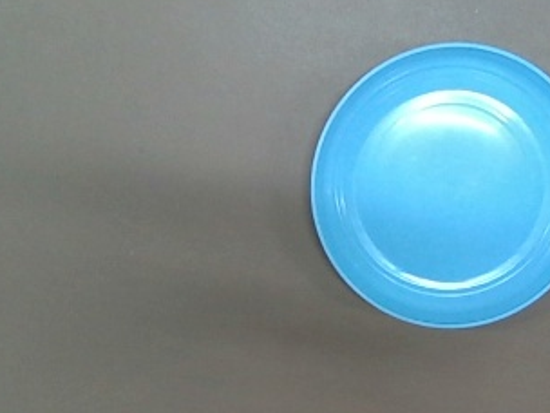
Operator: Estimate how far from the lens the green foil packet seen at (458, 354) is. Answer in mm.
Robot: I can't find the green foil packet in this picture.
Operator: Find a blue plate and give the pixel.
Robot: (346, 182)
Operator: For this image, determine the depth of the point at (241, 154). Answer in mm.
Robot: Depth: 504 mm.
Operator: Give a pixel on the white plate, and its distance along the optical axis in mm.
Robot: I don't see the white plate anywhere in the frame.
